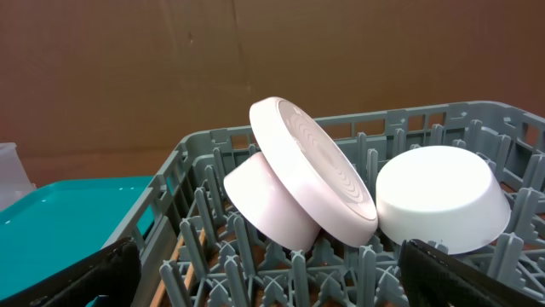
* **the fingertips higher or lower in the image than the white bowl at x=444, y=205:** lower
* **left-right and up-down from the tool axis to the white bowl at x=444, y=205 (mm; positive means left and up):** (-144, -63)
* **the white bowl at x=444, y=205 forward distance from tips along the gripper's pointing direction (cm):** 12
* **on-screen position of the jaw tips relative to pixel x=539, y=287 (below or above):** above
